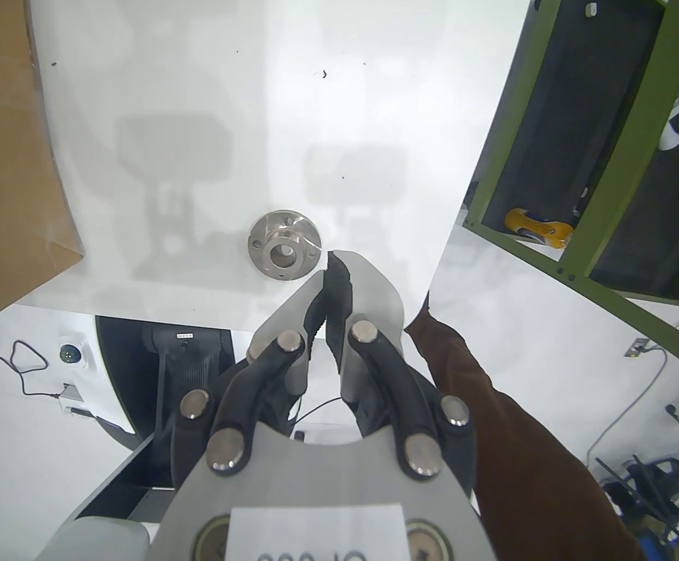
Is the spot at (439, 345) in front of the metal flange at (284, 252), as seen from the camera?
no
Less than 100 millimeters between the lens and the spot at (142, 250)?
no
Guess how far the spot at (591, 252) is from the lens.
Along the camera's viewing axis, the spot at (591, 252) is 432 millimeters out.
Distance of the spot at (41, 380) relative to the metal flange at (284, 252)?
In the real scene, the metal flange at (284, 252) and the spot at (41, 380) are separated by 1512 millimeters, point to point.
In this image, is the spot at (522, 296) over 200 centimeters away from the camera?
no
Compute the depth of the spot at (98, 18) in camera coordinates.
The spot at (98, 18) lies at roughly 128 millimeters from the camera.
